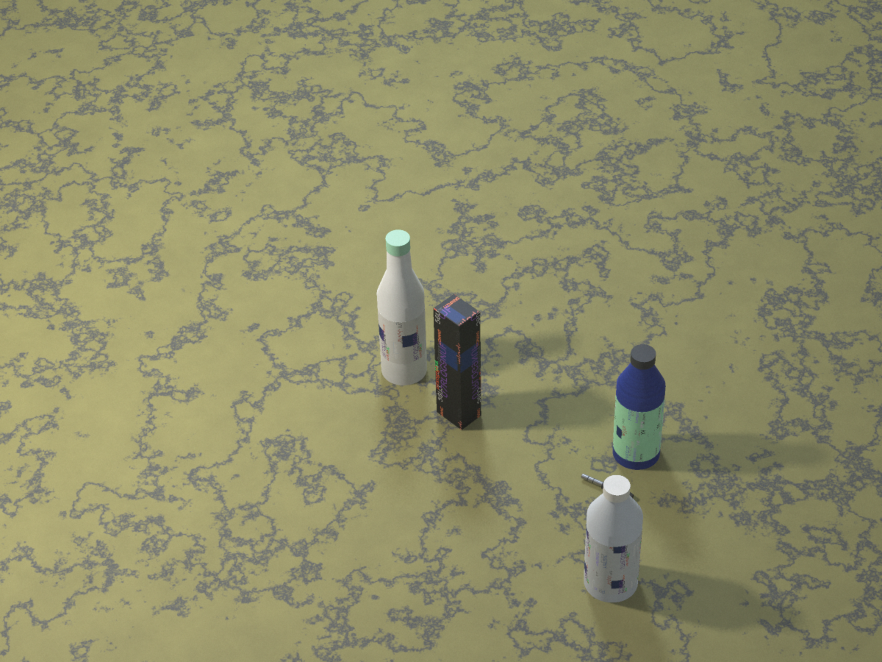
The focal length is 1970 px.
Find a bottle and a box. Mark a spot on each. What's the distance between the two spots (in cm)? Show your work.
Bottle: pixel (639, 411), depth ~ 238.5 cm
Box: pixel (457, 361), depth ~ 243.0 cm
Gap in the image plane ~ 22.7 cm
Depth gap = 243.0 - 238.5 = 4.5 cm
Total distance = sqrt(gap in the image plane**2 + depth gap**2) = sqrt(22.7**2 + 4.5**2) = 23.1 cm
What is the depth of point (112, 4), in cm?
319.2
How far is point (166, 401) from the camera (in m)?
2.560
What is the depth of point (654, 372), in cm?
236.8
